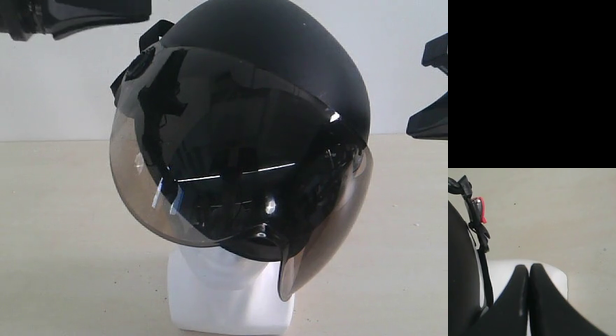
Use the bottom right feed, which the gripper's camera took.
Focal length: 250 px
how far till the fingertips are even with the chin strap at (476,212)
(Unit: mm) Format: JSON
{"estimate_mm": 116}
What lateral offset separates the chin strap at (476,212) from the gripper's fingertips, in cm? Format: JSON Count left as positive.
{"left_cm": 4.6}
